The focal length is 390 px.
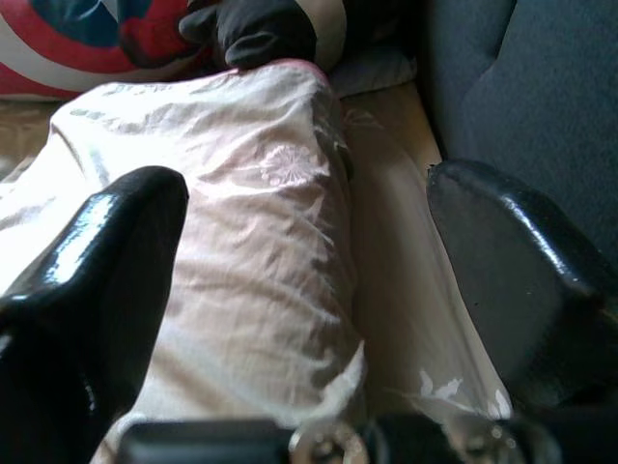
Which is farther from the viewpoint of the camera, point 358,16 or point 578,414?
point 358,16

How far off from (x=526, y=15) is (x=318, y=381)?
29.9cm

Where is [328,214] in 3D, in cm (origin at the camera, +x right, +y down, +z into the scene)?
(1.9, -1.1, 34.1)

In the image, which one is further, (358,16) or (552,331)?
(358,16)

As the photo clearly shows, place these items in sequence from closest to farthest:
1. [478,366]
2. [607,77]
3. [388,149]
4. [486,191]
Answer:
[486,191] → [607,77] → [478,366] → [388,149]

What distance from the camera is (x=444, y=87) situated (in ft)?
1.566

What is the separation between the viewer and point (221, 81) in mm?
468

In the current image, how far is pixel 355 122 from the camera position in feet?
1.863

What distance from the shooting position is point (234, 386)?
0.733ft

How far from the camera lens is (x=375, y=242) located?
448 millimetres

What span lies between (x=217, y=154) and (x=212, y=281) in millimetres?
148

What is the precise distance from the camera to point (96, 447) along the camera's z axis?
0.062 m

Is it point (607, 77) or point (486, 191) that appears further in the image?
point (607, 77)

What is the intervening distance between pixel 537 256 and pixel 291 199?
270 millimetres

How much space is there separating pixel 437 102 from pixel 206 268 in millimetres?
385

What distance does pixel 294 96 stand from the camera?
0.413 meters

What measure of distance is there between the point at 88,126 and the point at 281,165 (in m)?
0.257

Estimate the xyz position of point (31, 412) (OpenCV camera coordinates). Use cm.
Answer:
(-3.5, 2.4, 5.0)

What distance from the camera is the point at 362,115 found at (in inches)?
22.77

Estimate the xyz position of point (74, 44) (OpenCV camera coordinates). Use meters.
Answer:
(-0.328, -0.257, 0.553)

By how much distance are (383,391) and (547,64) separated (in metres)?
0.286

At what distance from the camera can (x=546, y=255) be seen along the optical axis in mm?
61

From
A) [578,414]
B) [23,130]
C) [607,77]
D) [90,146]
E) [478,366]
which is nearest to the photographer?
[578,414]
